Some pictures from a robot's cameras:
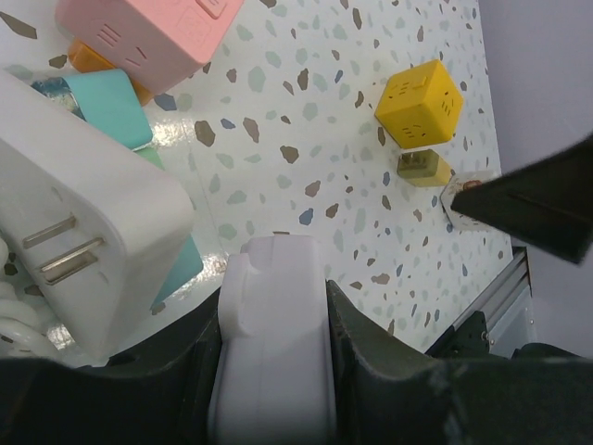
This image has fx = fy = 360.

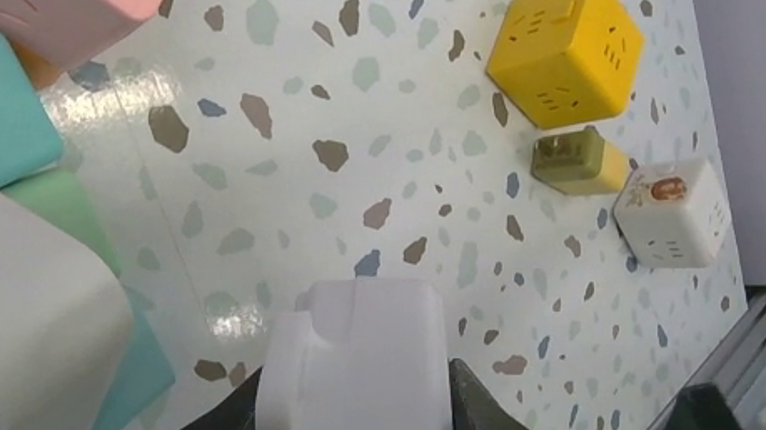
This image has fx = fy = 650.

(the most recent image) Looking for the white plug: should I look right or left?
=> Left
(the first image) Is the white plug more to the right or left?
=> Left
